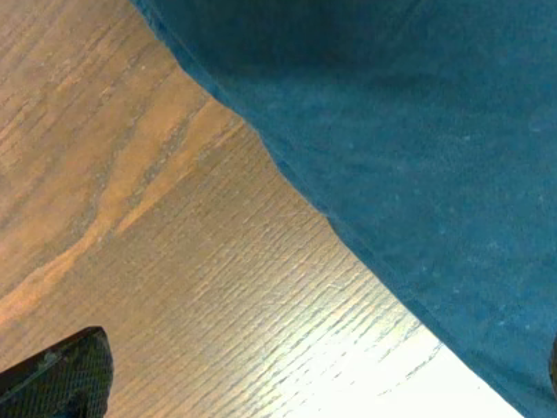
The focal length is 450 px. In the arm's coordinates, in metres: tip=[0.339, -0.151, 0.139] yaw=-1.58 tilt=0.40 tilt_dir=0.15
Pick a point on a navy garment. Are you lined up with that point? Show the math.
Navy garment: pixel (503, 102)
Spot straight below the gripper: (346, 251)
Gap right in the picture: about 0.078 m
Gap up in the picture: about 0.079 m
Picture right, in the arm's axes = (cos(yaw), sin(yaw)) = (cos(-1.58), sin(-1.58)) = (-0.009, -1.000)
Picture up, in the arm's axes = (-sin(yaw), cos(yaw)) = (1.000, -0.009)
Move = gap right * picture right + gap up * picture up = 0.078 * (-0.009, -1.000) + 0.079 * (1.000, -0.009) = (0.078, -0.079) m
Target = tip + move = (0.339, -0.151) + (0.078, -0.079) = (0.417, -0.230) m
Distance to move = sqrt(0.078^2 + (-0.079)^2) = 0.111 m
Lined up (within 0.02 m)? 0.111 >= 0.02, so no
